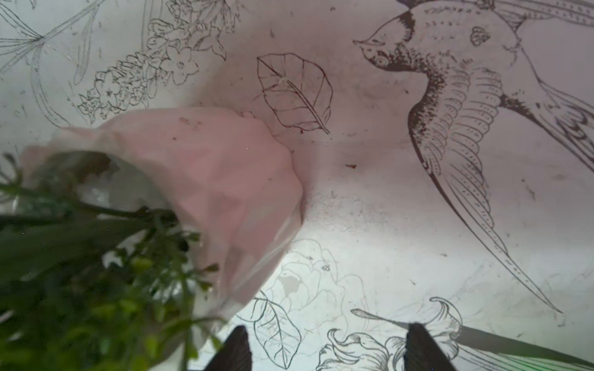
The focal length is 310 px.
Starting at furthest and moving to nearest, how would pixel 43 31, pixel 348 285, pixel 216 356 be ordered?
pixel 43 31, pixel 348 285, pixel 216 356

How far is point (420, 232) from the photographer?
0.498 feet

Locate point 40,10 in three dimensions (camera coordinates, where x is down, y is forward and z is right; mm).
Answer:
(-99, 197, -153)

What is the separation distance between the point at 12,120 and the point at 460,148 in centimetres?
28.0

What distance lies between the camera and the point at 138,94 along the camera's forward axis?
18.8 centimetres

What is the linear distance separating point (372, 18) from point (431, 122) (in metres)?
0.052

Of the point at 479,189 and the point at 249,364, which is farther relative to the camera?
the point at 479,189

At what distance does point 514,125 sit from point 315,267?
11.9cm

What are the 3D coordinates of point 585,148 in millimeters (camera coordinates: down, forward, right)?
(-15, 120, 123)

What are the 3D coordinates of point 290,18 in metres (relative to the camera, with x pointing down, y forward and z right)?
(-0.076, 0.149, -0.003)

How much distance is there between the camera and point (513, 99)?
125 millimetres

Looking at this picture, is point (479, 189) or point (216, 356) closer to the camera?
point (216, 356)

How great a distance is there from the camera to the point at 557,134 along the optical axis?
12.3 centimetres

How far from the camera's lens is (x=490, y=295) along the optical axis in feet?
0.484

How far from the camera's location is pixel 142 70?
183mm

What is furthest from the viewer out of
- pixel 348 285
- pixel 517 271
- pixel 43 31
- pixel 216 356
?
pixel 43 31

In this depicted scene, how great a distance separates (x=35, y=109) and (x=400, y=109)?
0.752 feet

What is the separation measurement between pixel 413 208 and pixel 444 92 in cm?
5.4

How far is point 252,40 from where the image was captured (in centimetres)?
15.8

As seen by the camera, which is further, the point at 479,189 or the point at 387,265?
the point at 387,265

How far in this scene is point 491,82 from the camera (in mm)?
127

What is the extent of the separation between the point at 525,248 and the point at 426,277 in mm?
47

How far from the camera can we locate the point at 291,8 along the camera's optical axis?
0.148 m
